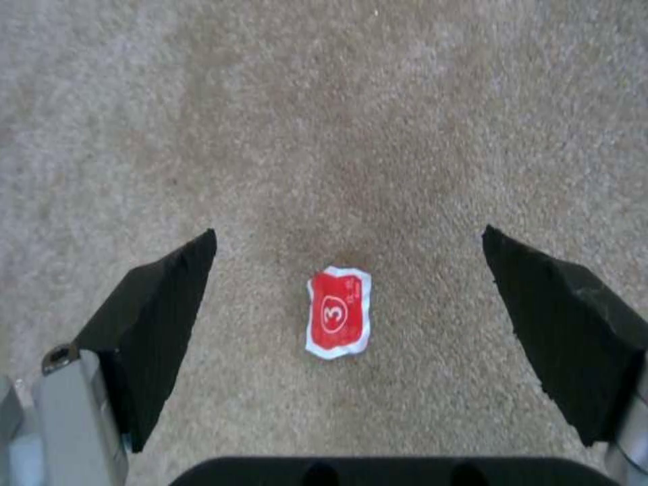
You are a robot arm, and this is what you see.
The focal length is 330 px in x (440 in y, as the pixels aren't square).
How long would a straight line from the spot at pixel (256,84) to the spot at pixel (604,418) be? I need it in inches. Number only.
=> 9.0
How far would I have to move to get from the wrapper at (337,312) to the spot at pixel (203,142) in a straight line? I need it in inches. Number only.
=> 5.4
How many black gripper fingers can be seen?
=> There are two black gripper fingers.
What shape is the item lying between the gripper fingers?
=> It is roughly rectangular, with slightly wavy edges.
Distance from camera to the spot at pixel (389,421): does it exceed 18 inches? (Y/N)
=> N
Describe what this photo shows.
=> A small red and white packet lies on a beige, carpet-like surface. Black gripper fingers with grey parts reach in from the left and right, and a dark bar runs along the bottom edge.
